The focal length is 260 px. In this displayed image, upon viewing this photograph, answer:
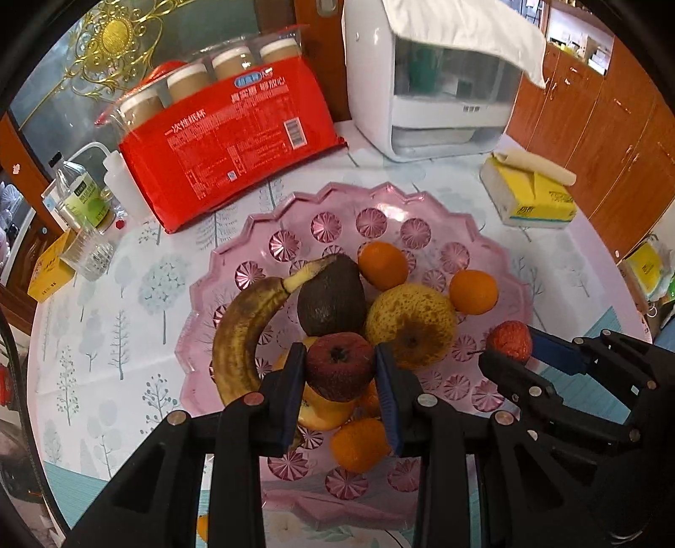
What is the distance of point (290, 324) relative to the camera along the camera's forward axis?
0.755 ft

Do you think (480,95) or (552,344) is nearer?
(552,344)

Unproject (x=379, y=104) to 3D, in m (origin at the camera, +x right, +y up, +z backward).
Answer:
(0.056, 0.230, -0.268)

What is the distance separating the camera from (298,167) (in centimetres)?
35.4

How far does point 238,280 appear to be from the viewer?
0.212 m

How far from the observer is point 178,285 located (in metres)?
0.272

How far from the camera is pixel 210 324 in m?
0.186

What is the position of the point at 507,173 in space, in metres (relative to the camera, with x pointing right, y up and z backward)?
(0.224, 0.148, -0.262)

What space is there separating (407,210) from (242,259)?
6.15 inches

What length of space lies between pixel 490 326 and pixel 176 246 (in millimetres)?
372

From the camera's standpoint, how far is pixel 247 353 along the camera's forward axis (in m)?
0.165

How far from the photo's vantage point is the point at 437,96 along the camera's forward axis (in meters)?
0.245

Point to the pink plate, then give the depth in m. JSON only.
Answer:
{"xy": [422, 210], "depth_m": 0.224}

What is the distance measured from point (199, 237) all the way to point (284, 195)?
0.126 meters

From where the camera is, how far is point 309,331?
0.642 ft

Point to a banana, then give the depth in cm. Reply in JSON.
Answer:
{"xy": [240, 329], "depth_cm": 17.1}

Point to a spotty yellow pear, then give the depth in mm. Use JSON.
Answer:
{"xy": [411, 322], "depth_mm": 170}

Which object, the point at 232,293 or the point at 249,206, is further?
the point at 249,206

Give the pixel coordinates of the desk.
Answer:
(105,315)

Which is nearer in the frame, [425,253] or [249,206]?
[425,253]

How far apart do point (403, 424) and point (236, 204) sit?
340 millimetres

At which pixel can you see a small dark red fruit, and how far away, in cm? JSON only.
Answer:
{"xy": [340, 371], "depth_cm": 10.2}

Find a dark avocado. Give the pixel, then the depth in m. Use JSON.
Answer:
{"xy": [331, 295], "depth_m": 0.195}
